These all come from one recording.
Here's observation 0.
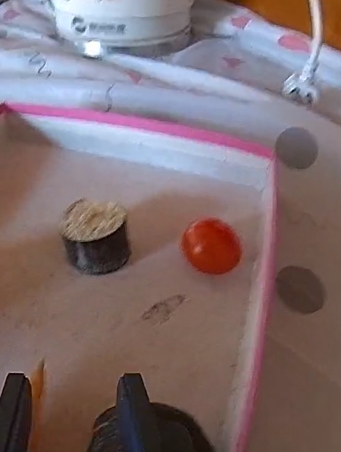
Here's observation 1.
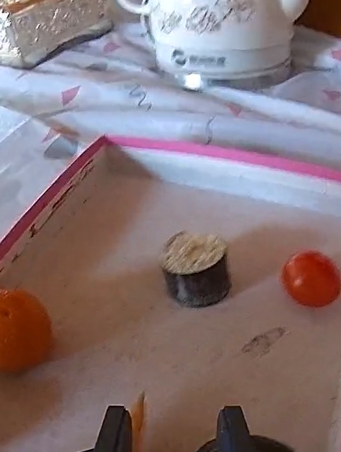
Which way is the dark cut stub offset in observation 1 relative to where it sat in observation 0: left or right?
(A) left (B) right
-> B
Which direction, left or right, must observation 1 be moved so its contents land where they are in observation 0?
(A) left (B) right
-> A
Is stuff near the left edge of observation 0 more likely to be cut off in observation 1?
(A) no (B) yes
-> A
